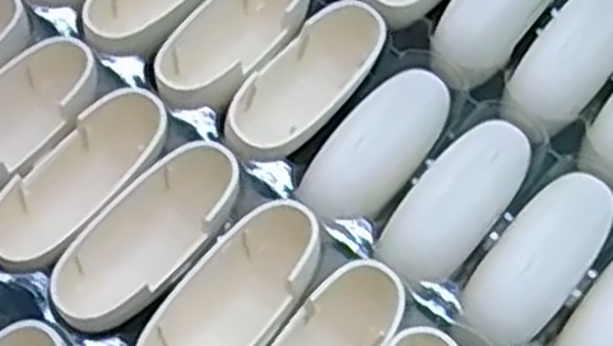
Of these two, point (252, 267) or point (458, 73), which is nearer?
point (252, 267)

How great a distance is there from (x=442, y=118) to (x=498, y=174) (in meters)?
0.04

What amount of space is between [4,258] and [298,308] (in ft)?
0.29

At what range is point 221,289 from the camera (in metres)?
0.28

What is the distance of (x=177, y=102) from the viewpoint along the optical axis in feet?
0.99

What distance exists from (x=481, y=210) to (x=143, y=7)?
0.453ft

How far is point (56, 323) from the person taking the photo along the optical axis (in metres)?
0.26

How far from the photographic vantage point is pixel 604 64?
13.05 inches

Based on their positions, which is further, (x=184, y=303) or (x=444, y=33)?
(x=444, y=33)

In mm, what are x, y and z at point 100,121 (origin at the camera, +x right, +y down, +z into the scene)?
(-65, -16, 290)

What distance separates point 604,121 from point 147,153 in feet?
0.51

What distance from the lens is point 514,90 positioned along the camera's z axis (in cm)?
32.4

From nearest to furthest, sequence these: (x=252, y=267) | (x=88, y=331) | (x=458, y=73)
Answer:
(x=88, y=331) → (x=252, y=267) → (x=458, y=73)

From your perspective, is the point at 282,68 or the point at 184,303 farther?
the point at 282,68

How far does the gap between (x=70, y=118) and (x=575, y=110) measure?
17.2 cm

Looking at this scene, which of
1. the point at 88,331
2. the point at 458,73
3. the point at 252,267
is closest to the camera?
the point at 88,331

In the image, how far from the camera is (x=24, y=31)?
0.31 m

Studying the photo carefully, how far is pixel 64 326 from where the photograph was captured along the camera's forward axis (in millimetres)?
257

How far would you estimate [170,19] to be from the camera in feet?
1.01

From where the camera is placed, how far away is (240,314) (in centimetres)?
28.7

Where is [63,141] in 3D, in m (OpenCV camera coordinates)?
(-0.077, -0.010, 0.289)

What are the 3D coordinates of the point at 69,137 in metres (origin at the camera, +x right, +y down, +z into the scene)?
(-0.075, -0.011, 0.290)
